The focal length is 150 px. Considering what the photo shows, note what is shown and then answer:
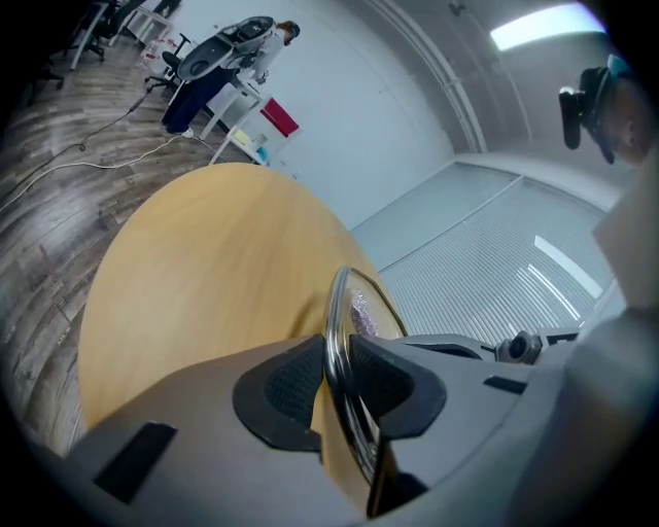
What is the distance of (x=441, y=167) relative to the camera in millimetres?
1850

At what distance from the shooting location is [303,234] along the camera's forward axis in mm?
295

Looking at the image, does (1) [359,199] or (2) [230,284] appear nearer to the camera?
(2) [230,284]

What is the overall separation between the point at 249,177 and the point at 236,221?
121 millimetres

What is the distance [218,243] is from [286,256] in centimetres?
9.6

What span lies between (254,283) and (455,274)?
3.613 ft

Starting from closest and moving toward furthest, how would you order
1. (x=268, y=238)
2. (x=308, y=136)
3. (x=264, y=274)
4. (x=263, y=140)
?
(x=264, y=274) < (x=268, y=238) < (x=263, y=140) < (x=308, y=136)

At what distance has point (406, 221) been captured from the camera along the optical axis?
5.066 ft

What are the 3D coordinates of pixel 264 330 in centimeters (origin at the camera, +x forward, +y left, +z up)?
(12.1, 5.8, -6.0)

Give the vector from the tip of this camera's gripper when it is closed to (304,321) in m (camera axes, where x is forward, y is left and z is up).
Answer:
(0.061, 0.040, -0.016)

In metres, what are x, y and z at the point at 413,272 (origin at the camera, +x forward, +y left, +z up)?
(1.068, -0.601, -0.079)

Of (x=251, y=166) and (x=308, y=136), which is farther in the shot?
(x=308, y=136)

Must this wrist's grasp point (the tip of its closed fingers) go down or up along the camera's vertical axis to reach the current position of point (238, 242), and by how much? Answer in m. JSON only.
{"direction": "up", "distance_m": 0.073}

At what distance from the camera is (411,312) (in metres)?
0.878

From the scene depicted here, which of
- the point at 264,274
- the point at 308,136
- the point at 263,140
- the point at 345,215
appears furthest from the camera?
the point at 345,215

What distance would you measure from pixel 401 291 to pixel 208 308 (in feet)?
3.653

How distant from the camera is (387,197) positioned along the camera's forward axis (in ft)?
6.937

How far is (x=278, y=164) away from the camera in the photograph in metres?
1.875

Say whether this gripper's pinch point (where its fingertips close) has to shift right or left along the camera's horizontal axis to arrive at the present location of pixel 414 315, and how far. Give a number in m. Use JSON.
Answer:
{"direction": "right", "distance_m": 0.492}

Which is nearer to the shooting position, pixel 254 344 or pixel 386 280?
pixel 254 344

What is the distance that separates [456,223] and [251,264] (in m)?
1.472

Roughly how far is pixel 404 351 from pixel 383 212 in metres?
2.190

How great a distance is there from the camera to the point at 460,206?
1.143 metres

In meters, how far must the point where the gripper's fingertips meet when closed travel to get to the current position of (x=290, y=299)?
0.084

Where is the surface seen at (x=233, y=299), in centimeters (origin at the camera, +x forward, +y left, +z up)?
(11.3, 8.1, -3.1)

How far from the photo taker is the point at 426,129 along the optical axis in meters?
1.596

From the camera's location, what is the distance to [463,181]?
1318 millimetres
